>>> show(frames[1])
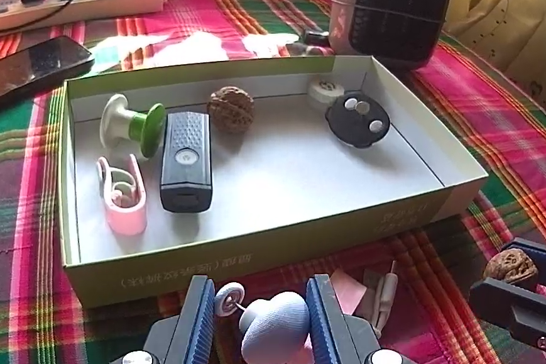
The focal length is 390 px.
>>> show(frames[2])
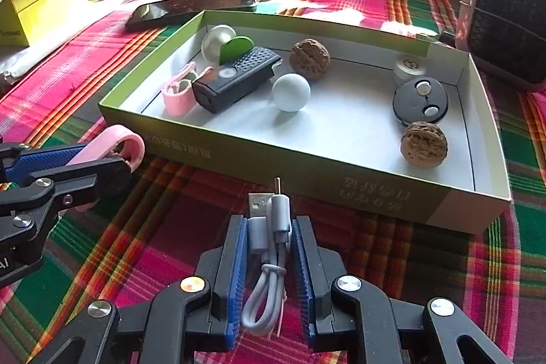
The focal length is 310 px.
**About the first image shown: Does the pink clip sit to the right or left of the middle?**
Left.

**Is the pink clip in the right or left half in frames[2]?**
Left.

